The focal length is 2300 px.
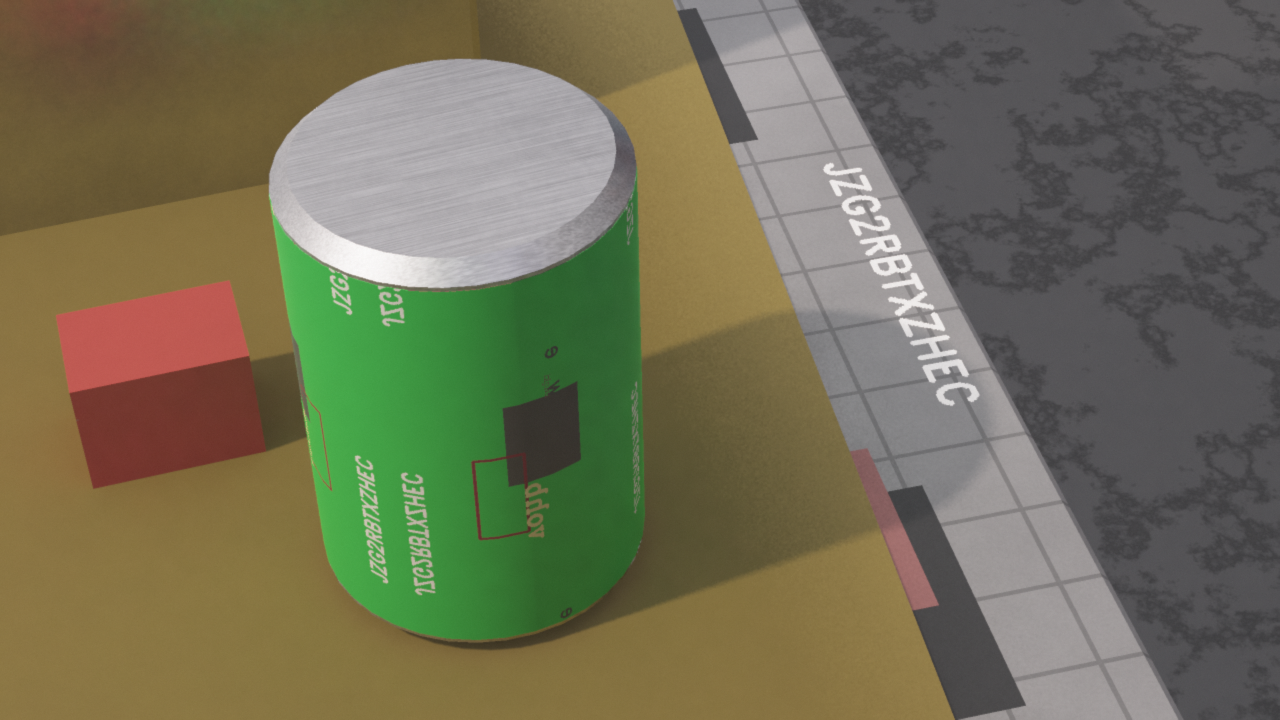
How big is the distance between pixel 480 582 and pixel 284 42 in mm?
185

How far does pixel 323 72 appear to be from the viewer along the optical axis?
617 millimetres

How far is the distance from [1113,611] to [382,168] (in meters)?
0.19

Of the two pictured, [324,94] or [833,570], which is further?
[324,94]

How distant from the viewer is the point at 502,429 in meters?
0.46

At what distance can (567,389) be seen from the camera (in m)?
0.46

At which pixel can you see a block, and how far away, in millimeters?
(161, 383), 533 millimeters

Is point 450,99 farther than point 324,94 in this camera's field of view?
No

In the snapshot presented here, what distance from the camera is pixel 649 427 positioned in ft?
1.84

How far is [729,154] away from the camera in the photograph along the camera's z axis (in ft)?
2.10

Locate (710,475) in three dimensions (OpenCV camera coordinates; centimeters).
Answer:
(1.7, 2.7, 54.7)

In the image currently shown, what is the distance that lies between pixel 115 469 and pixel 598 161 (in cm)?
16.0

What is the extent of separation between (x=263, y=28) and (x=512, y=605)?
189 millimetres

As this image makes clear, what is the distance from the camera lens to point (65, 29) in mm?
585

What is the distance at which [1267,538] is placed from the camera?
137.4cm

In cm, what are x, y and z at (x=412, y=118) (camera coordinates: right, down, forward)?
(-4.6, -4.9, 47.0)

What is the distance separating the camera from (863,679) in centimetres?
50.0
